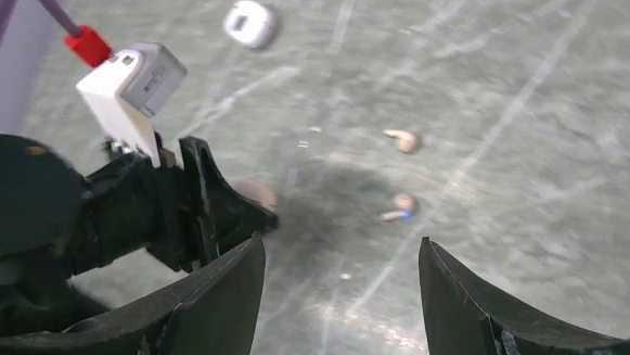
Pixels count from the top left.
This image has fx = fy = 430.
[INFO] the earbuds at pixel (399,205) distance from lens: 35.7 cm.
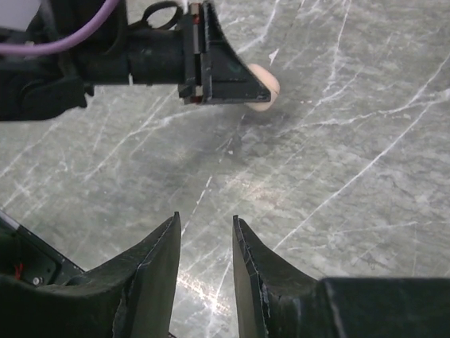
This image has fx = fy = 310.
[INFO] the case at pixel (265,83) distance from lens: 37.2 cm.
